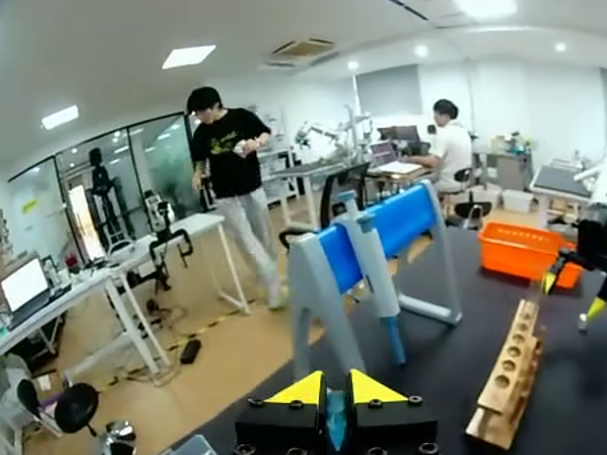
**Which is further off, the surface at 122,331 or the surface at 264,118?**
Farther: the surface at 264,118

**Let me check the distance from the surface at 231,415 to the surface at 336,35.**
4.31 meters or so.

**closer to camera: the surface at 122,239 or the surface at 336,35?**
Pretty sure it's the surface at 122,239.

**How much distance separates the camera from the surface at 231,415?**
Estimated at 0.37 meters.

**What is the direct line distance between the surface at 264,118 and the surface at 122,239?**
I get 3.29 meters.

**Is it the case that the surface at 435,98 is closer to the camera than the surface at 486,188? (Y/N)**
N

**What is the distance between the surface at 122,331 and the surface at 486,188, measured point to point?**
Around 4.53 meters, point to point.

